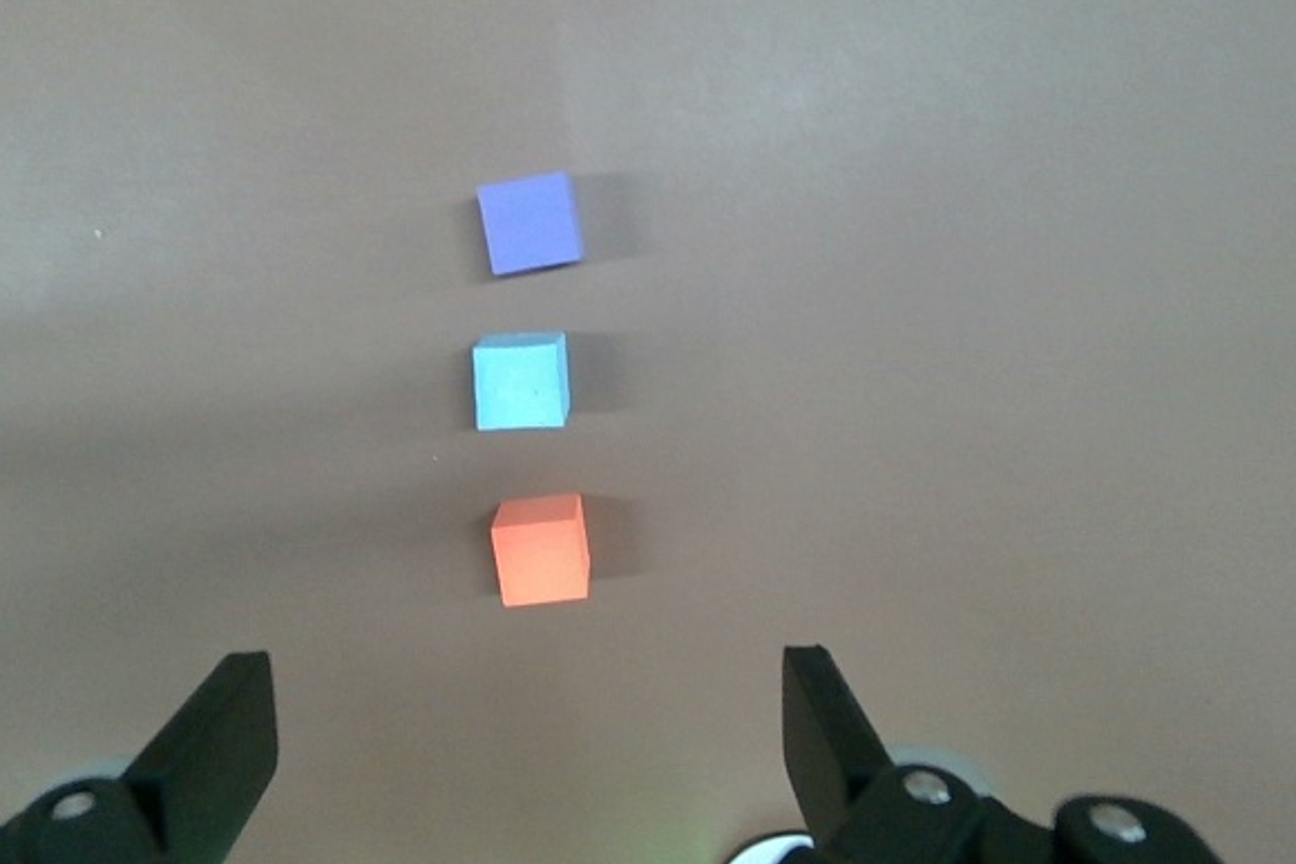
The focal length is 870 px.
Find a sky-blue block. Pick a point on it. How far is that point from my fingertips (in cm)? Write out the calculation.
Where the fingertips would meet: at (529, 664), depth ≈ 16.4 cm
Sky-blue block: at (519, 369), depth ≈ 59.6 cm
Ahead = object depth - fingertip depth = 59.6 - 16.4 = 43.2 cm
Right of the fingertips ≈ -3.5 cm
Down from the fingertips ≈ -4.6 cm
Distance = √(ahead² + right² + down²) = √(43.2² + (-3.5)² + (-4.6)²) = 43.6 cm
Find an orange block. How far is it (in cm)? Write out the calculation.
Pixel: (539, 534)
Opposite edges: (535, 497), (546, 602)
Apparent size = √((546 - 535)² + (602 - 497)²) = 106 px
Actual size ≈ 7.8 cm
Depth = focal length · actual size / apparent size = 870 · 7.8 / 106 = 64.0 cm
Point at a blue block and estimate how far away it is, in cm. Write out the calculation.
Pixel: (528, 213)
Opposite edges: (486, 232), (576, 214)
Apparent size = √((576 - 486)² + (232 - 214)²) = 92 px
Actual size ≈ 6.3 cm
Depth = focal length · actual size / apparent size = 870 · 6.3 / 92 = 59.6 cm
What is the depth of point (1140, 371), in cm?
62.9
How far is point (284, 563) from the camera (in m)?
0.70
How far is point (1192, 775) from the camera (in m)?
0.68
